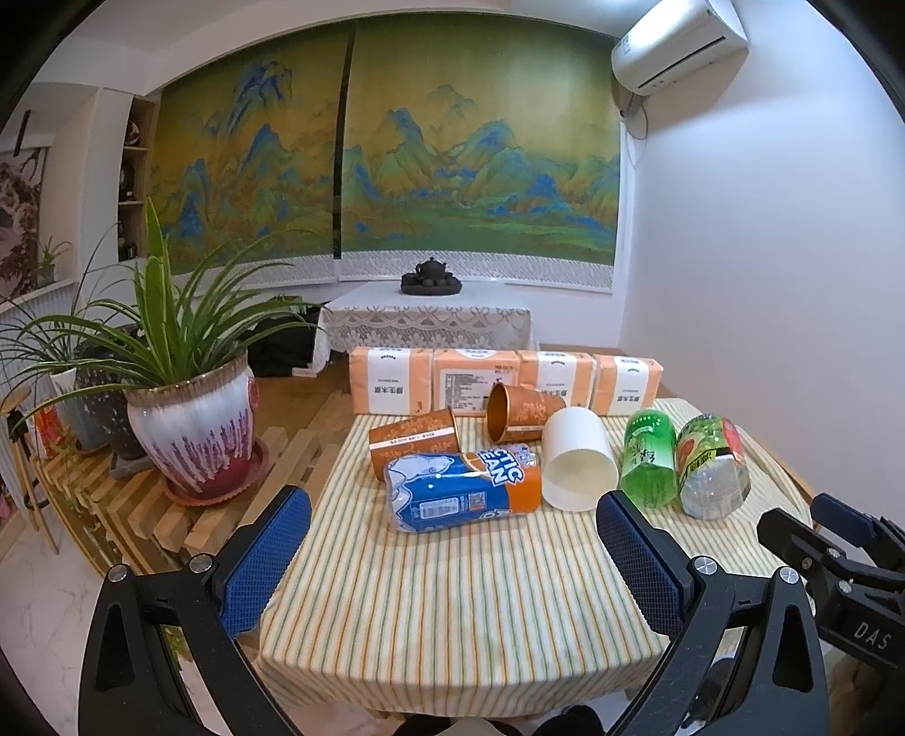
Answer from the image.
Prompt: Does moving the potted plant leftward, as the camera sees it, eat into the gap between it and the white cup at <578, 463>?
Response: no

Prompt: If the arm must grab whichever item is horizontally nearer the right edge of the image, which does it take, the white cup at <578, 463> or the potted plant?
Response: the white cup

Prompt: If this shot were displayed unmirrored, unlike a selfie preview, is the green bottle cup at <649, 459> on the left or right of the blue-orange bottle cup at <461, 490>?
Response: right

